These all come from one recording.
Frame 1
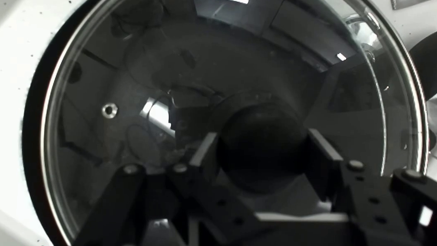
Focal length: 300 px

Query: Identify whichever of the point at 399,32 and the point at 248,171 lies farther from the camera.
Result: The point at 399,32
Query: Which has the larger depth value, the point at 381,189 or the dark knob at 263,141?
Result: The dark knob at 263,141
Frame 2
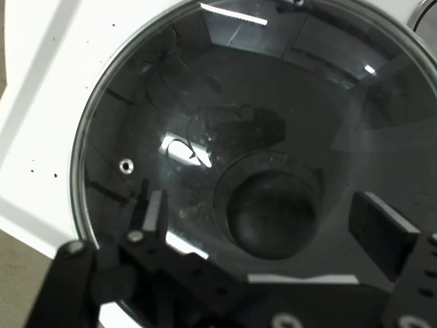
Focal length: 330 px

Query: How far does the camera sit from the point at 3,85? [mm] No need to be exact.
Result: 1080 millimeters
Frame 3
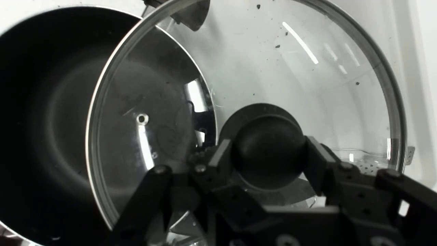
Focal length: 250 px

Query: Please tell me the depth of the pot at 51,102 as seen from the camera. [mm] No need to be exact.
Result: 333 millimeters
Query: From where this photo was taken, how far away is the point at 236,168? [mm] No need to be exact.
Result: 163 millimeters
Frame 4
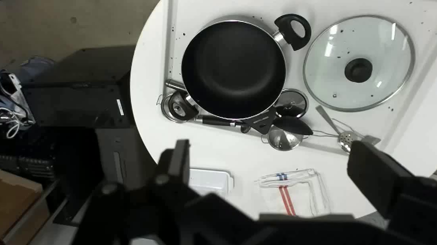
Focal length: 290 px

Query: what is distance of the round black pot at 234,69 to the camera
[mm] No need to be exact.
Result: 787 millimeters
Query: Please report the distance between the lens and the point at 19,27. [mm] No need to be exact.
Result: 1814 millimeters
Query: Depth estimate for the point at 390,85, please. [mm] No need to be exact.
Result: 744 millimeters
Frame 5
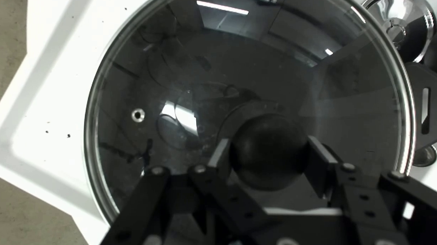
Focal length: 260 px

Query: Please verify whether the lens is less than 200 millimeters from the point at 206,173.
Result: Yep
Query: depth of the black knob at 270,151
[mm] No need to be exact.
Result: 156 millimeters
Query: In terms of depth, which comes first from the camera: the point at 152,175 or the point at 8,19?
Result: The point at 152,175
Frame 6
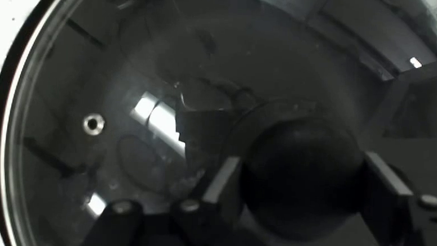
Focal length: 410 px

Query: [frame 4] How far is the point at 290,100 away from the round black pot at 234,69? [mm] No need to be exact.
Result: 179 millimeters
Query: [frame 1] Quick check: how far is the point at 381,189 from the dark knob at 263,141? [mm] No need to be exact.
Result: 68 millimeters
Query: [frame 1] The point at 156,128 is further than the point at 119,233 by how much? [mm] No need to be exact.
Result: 122 millimeters
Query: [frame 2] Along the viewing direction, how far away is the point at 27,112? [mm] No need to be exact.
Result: 320 millimeters
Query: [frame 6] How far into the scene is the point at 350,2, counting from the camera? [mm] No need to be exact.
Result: 214 millimeters
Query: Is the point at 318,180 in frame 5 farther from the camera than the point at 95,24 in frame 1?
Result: Nope
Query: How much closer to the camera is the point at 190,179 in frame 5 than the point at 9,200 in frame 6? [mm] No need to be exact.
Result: 78 millimeters
